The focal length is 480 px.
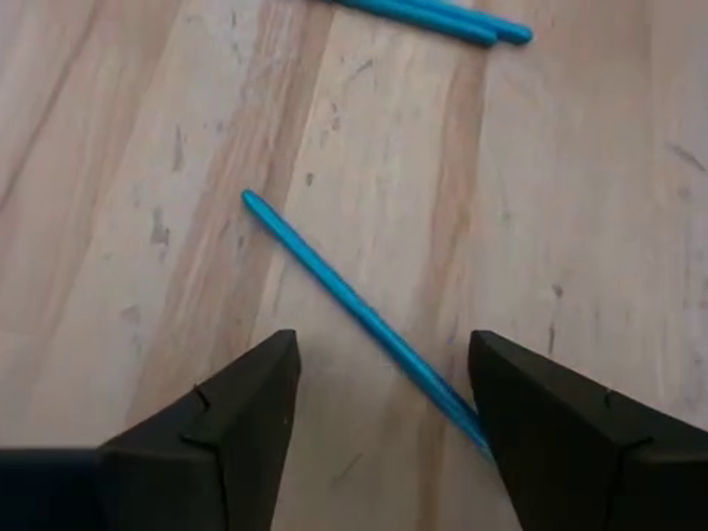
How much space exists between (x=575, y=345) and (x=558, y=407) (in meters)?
0.048

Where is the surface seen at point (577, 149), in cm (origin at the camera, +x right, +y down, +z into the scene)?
(5.9, -3.0, 12.8)

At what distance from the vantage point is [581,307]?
11.7 centimetres

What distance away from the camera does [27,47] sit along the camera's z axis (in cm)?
12.9

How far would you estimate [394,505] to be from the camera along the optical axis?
10.4cm

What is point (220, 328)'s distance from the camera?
11.2cm

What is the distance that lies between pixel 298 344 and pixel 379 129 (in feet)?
0.197

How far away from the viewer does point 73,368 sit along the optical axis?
108 mm

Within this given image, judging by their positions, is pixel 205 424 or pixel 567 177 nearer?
pixel 205 424

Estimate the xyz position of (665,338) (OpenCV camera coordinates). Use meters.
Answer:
(0.074, 0.017, 0.116)

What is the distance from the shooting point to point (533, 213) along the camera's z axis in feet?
0.402

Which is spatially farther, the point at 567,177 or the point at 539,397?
the point at 567,177

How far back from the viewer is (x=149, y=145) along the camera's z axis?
0.402 ft

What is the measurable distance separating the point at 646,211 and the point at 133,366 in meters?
0.132

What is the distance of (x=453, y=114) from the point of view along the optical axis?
0.129 meters

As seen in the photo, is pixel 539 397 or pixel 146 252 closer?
pixel 539 397

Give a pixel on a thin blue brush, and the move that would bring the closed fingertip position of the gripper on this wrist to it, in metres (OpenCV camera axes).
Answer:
[347, 301], offset (-0.008, -0.010, 0.003)

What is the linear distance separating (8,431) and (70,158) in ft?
0.222
